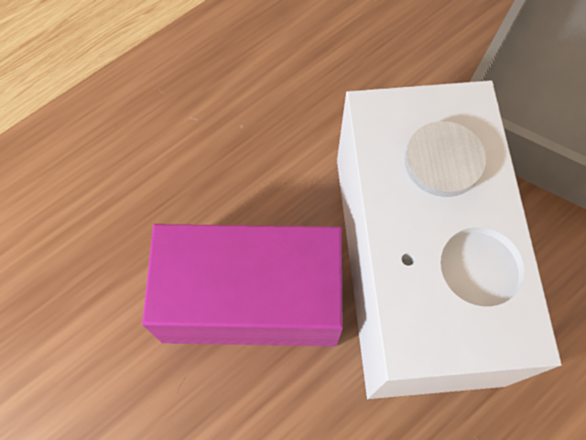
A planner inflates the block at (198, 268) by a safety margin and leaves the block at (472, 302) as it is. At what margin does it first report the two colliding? ~0.8 cm.
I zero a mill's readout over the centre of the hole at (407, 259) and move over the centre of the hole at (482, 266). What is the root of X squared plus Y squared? ~3.3 cm.
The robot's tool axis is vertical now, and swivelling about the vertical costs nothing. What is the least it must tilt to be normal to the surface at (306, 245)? ~0 deg.
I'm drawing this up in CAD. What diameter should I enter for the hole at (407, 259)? ~0.6 cm.
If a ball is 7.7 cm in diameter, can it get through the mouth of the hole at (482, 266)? No.
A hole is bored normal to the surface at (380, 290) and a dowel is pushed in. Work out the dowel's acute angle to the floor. ~89 deg.
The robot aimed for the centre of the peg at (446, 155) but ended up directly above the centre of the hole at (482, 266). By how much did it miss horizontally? ~5.3 cm.
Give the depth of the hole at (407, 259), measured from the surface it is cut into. ~0.9 cm.
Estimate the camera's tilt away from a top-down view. ~22 deg.
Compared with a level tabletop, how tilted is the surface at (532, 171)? ~90 deg.
